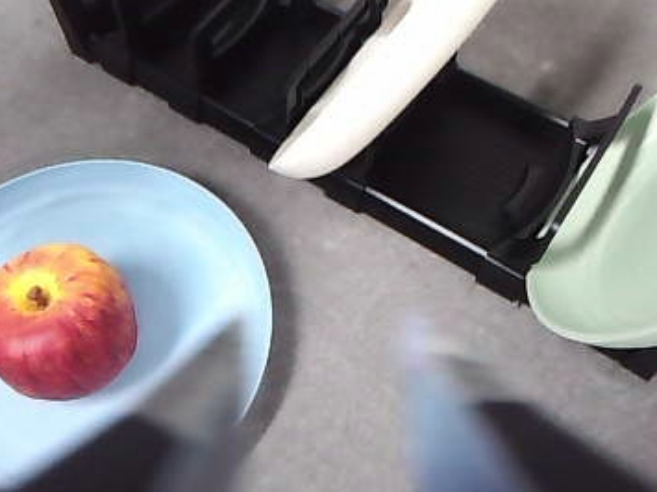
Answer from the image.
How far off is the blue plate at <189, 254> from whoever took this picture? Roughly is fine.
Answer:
The camera is separated from the blue plate at <189, 254> by 47 cm.
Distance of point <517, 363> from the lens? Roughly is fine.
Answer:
Measured from the camera, point <517, 363> is 44 cm away.
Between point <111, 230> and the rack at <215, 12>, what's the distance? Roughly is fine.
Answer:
Between point <111, 230> and the rack at <215, 12>, the distance is 14 cm.
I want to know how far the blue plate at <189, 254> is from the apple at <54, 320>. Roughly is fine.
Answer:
The vector from the blue plate at <189, 254> to the apple at <54, 320> has a length of 10 cm.
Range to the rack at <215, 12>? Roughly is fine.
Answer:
Relative to the camera, the rack at <215, 12> sits at a depth of 45 cm.
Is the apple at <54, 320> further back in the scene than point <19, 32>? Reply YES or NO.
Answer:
NO
